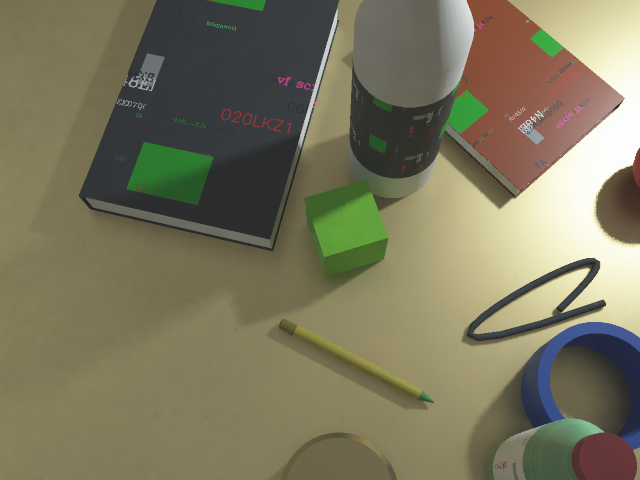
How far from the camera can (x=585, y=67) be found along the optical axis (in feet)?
2.050

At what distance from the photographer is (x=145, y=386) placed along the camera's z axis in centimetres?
55.1

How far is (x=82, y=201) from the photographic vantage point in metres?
0.607

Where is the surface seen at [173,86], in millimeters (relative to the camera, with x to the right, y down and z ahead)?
(-129, -135, 611)

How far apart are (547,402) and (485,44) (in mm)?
327

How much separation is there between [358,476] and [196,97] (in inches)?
13.45

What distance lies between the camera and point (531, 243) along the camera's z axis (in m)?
0.586

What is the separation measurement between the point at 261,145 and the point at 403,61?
0.648 ft

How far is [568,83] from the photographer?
0.619m

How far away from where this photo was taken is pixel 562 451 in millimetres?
392

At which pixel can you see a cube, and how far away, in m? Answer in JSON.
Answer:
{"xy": [346, 227], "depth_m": 0.539}

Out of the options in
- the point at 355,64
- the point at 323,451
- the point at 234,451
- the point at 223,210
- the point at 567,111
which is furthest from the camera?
the point at 567,111

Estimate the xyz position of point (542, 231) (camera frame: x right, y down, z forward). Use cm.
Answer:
(18.9, -0.7, 59.0)

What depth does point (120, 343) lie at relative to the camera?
22.17 inches

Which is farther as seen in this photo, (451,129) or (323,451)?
(451,129)

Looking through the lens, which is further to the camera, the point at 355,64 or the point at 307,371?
the point at 307,371

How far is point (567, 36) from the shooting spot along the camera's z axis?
657 mm

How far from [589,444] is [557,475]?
36mm
